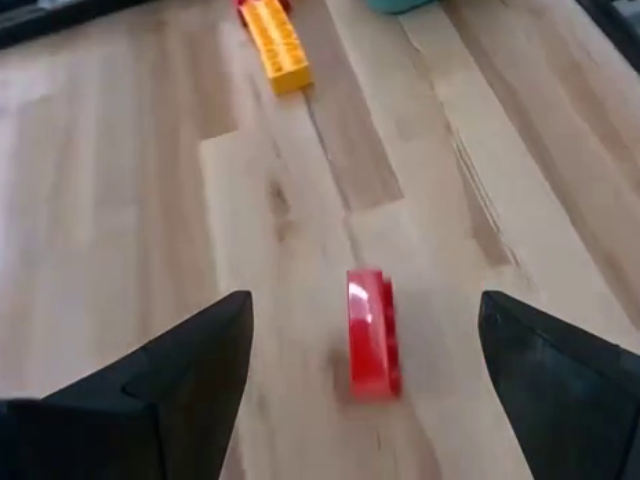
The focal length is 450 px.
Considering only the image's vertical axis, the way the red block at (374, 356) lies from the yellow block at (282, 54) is down.
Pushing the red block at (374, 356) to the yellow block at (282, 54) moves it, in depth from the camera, farther
